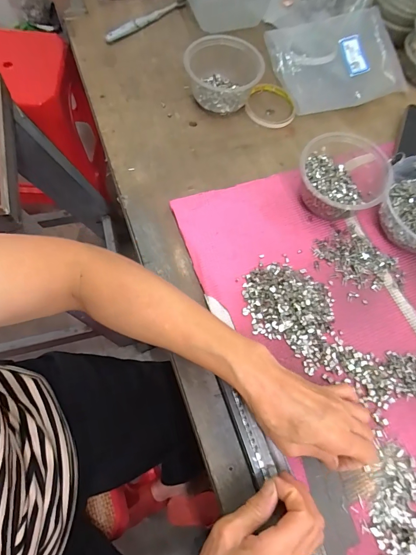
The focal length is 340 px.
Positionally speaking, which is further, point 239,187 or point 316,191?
point 239,187

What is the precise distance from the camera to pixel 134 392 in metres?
0.568

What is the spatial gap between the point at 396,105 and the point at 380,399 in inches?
18.42

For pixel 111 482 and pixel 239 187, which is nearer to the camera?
pixel 239 187

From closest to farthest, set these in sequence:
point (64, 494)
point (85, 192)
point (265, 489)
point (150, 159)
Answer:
point (265, 489), point (64, 494), point (150, 159), point (85, 192)

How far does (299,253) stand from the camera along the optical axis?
0.437 meters

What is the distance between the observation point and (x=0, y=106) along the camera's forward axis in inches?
22.63

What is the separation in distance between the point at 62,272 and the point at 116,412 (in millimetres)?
344

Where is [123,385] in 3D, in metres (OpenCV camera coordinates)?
(-0.142, 0.183, 0.566)

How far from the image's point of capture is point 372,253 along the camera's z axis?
1.448 ft

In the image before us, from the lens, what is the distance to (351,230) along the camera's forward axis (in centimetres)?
45.5

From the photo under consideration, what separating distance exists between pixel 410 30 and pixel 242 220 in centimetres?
47.3

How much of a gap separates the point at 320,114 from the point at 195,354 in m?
0.444

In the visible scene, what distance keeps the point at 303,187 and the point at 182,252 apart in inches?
6.98

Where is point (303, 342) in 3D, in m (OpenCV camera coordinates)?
(0.111, 0.075, 0.388)

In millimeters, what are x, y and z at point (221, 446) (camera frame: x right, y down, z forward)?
(14, 180, 355)

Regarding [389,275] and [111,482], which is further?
[111,482]

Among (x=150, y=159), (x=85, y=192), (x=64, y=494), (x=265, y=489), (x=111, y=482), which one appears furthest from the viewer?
(x=85, y=192)

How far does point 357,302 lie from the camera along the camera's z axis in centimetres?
41.7

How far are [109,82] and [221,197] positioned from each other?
27.3 centimetres

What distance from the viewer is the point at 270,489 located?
0.294 metres

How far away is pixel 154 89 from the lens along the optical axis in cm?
53.8

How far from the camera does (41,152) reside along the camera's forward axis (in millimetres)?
745
